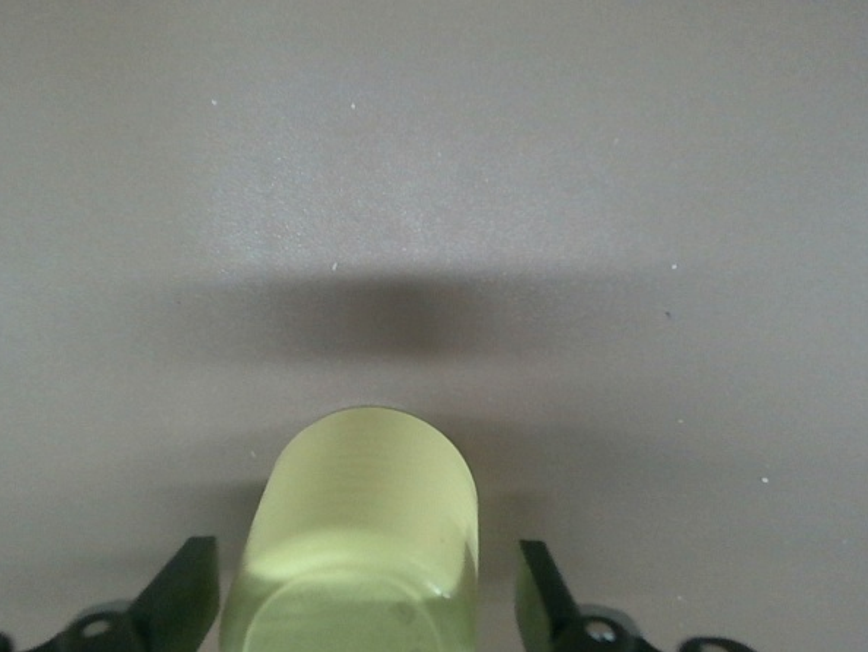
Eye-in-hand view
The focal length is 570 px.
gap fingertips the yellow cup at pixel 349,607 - 5 cm
